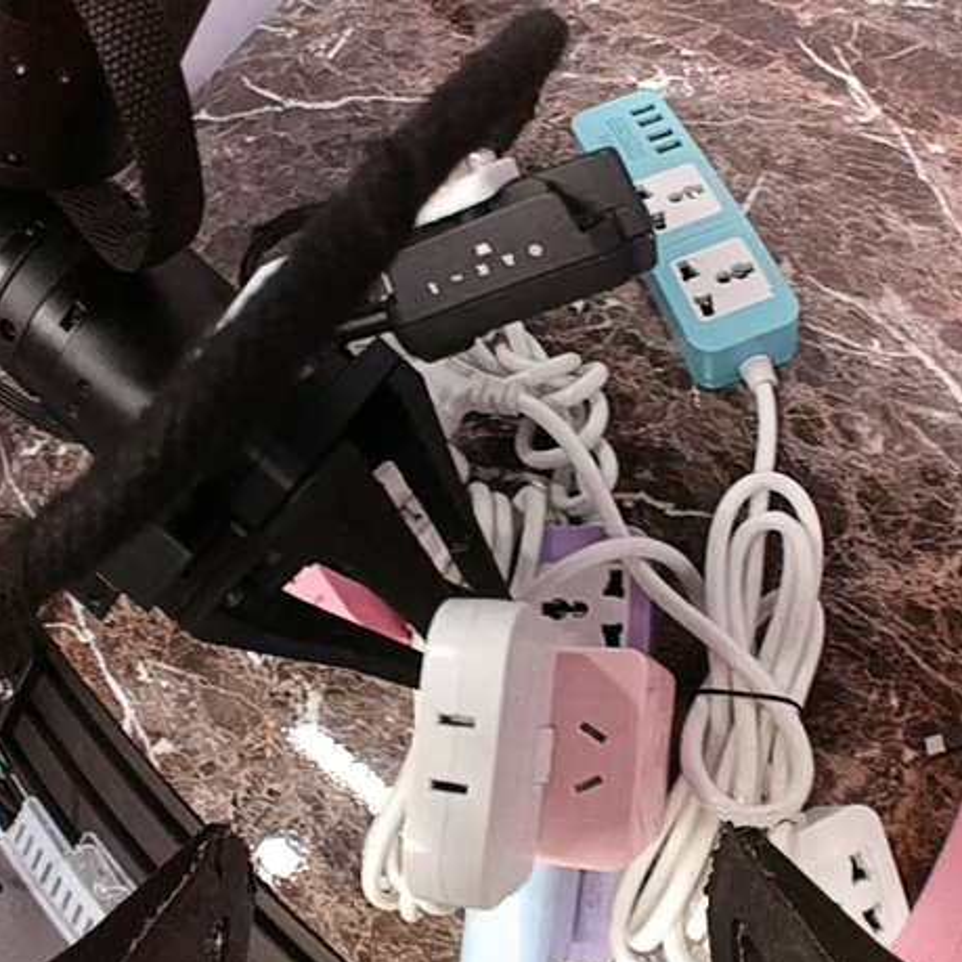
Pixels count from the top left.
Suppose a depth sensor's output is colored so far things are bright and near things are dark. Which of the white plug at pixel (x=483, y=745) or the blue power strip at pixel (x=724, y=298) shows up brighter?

the blue power strip

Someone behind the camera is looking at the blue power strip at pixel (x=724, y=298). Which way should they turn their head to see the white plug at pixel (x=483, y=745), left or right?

left

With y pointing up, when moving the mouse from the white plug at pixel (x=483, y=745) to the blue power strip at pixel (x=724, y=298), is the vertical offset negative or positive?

positive

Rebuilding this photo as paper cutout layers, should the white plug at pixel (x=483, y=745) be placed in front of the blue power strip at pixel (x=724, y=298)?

yes

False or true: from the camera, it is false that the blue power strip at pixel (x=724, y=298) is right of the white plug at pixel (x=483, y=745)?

false

